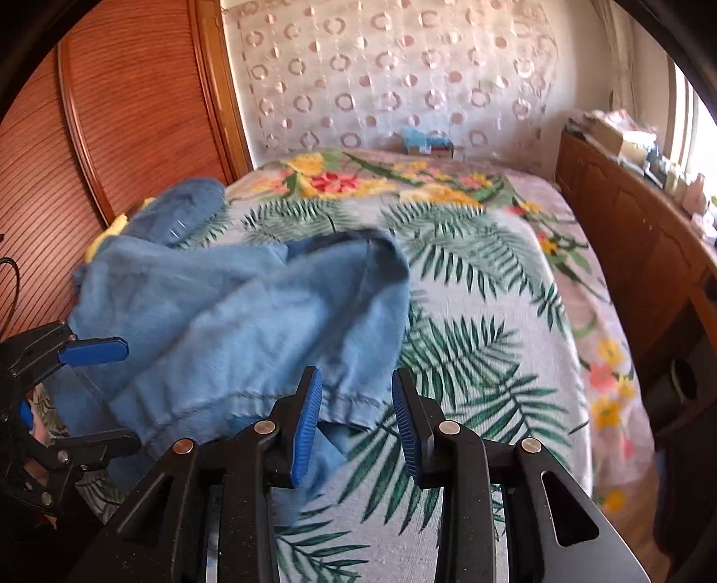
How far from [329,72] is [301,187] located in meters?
1.20

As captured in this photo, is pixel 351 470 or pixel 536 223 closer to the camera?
pixel 351 470

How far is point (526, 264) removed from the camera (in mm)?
285

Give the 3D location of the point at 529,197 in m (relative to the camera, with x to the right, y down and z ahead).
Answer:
(0.738, -0.483, 0.958)

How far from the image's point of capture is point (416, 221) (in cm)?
36.1

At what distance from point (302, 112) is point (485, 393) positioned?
2.18 metres

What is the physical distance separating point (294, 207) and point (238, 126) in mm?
1997

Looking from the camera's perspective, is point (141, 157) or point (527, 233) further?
point (141, 157)

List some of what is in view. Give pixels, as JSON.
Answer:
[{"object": "reddish slatted wooden wardrobe", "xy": [135, 112]}, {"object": "yellow plush toy", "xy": [108, 233]}]

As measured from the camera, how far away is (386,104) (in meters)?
1.54

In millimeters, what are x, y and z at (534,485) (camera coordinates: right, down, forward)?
(46, 44, 51)

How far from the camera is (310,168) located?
3.832ft

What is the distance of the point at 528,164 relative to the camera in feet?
4.91

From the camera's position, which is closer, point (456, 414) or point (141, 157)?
point (456, 414)

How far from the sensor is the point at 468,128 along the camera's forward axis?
4.894 feet

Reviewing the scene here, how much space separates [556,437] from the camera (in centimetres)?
16.1

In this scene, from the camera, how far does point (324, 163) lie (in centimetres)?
120.3

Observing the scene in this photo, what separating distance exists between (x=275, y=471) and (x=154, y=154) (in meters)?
1.17
